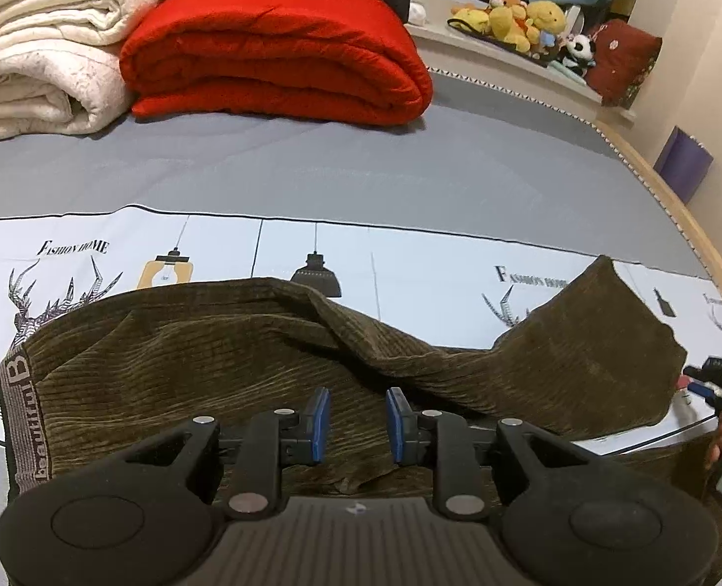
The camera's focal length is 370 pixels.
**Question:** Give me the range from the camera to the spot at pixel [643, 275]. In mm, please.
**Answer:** Estimated at 544 millimetres.

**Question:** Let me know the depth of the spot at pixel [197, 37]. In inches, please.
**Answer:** 18.7 inches or so.

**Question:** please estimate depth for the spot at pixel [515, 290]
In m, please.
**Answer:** About 0.450 metres.

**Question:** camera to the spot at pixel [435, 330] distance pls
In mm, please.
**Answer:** Close to 388 millimetres.

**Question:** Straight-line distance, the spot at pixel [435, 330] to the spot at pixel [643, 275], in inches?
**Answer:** Around 18.6 inches.

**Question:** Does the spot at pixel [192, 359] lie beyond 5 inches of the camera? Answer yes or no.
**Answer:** yes

